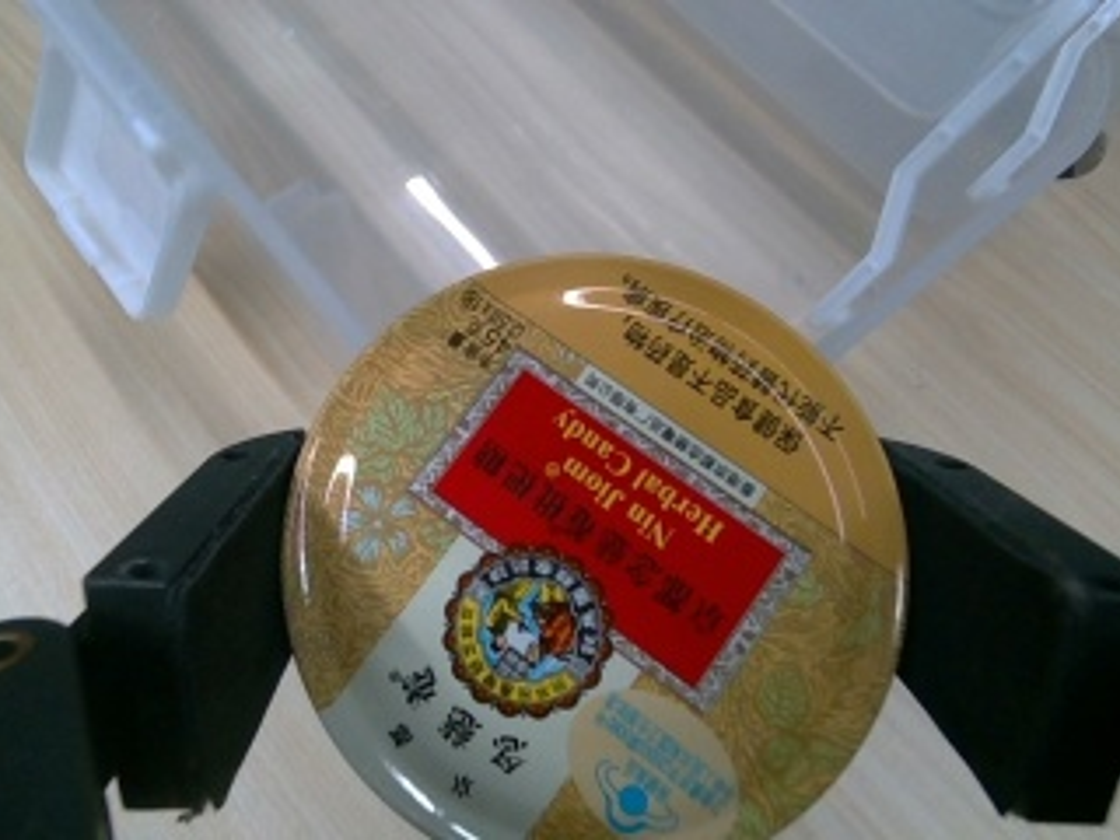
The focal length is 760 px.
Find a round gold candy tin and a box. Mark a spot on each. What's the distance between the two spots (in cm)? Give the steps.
Round gold candy tin: at (593, 572), depth: about 7.2 cm
Box: at (789, 145), depth: about 29.6 cm
Gap across the image: about 15.9 cm
Depth gap = 29.6 - 7.2 = 22.4 cm
Distance = sqrt(gap across the image^2 + depth gap^2) = sqrt(15.9^2 + 22.4^2) = 27.5 cm
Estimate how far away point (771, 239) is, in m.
0.28
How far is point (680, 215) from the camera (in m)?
0.28
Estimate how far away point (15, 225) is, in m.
0.27
